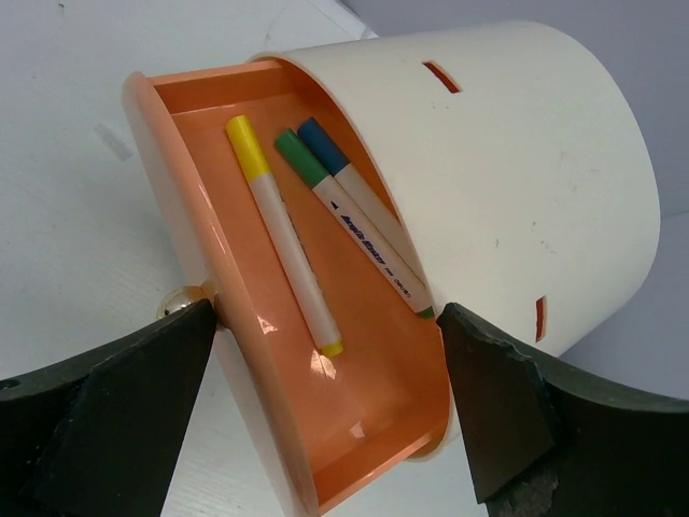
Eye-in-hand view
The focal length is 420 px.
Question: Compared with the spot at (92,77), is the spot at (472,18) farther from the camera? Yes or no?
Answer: yes

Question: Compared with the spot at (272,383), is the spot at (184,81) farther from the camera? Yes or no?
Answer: yes

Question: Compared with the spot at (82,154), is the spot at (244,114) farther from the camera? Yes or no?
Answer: no

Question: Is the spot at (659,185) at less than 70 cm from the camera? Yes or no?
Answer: yes

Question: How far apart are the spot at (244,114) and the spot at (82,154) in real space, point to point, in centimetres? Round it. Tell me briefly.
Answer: Roughly 22 cm.

